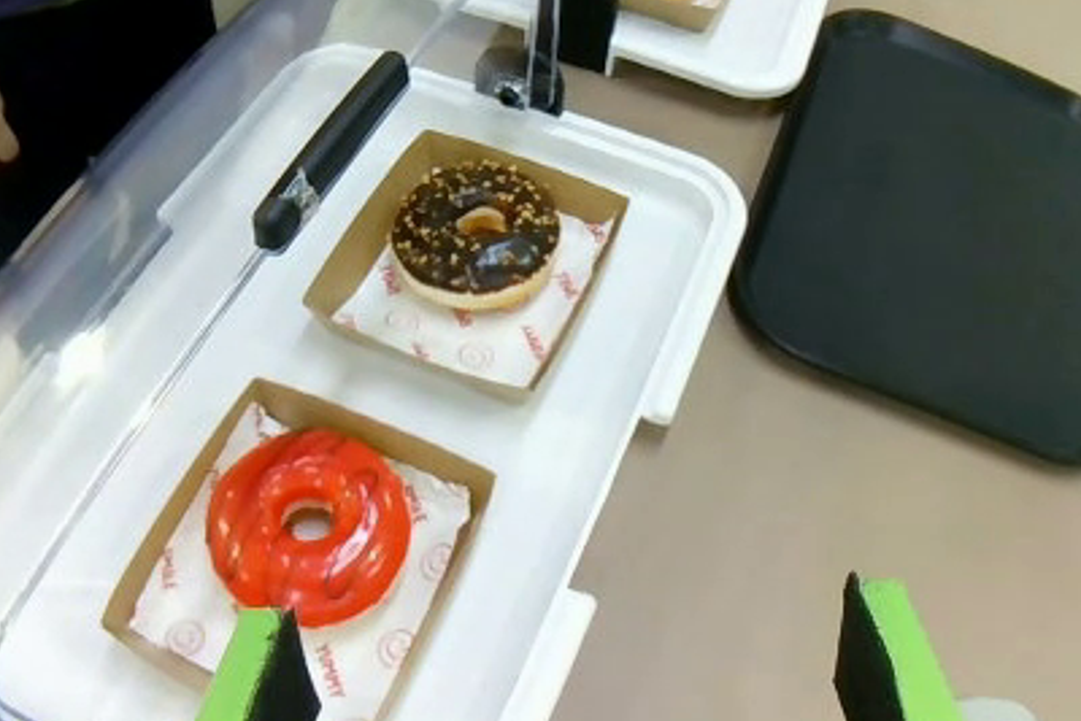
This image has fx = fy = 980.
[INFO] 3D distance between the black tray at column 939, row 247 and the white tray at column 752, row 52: 20 cm.
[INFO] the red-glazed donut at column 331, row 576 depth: 42 cm.
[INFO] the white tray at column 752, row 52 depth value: 67 cm.
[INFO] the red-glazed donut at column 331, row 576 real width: 9 cm.
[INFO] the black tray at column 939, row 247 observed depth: 58 cm.
